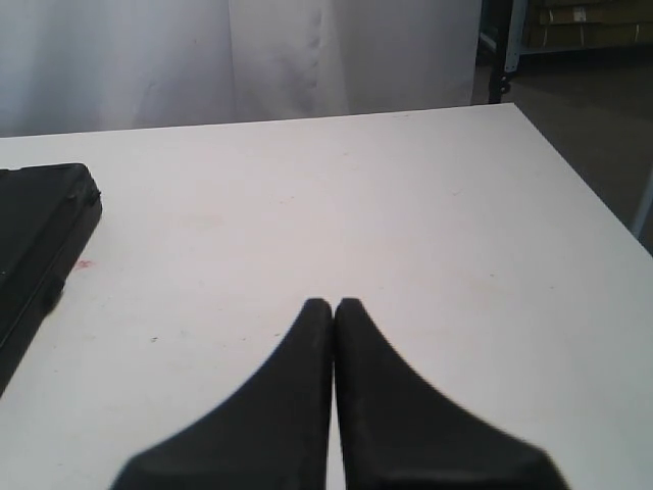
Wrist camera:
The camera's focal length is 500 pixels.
(1) For this image, determine the depth of point (521, 334).
Solution: around 35.0 centimetres
(2) For this image, determine the depth of point (351, 307).
Solution: around 11.1 centimetres
(3) For this image, determine the depth of point (377, 229).
Solution: around 46.2 centimetres
